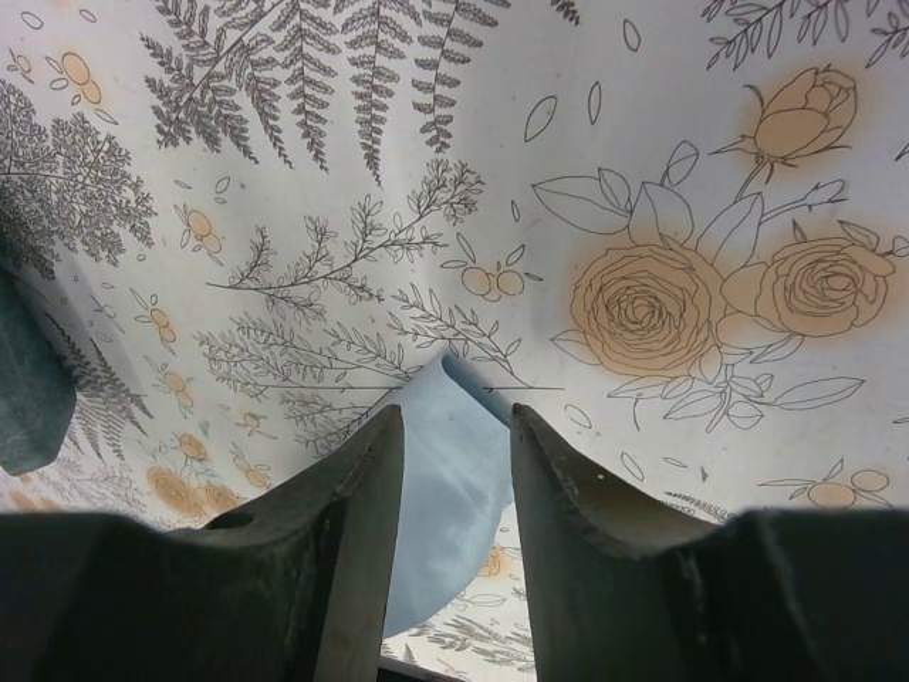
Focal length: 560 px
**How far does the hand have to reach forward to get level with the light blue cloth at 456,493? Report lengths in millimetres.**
6 millimetres

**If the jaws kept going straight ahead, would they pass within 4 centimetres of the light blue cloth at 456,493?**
no

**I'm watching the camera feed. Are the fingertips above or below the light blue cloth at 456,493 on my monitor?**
above

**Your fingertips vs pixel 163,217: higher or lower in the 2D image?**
lower

